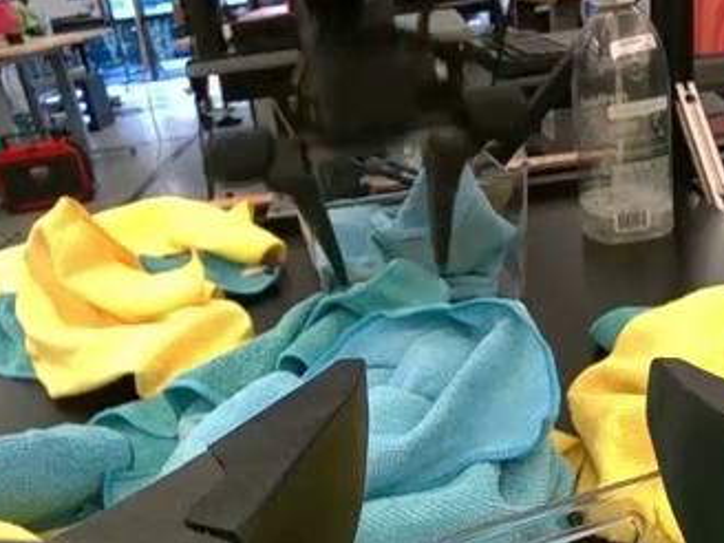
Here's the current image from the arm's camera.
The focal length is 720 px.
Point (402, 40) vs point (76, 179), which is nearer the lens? point (402, 40)
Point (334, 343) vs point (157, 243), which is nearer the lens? point (334, 343)
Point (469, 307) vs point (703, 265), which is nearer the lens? point (469, 307)
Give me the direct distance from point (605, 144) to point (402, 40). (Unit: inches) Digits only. 11.4
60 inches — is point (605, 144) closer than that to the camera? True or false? true
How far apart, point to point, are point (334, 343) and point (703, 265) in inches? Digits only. 12.5
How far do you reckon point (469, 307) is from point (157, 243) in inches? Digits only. 16.4
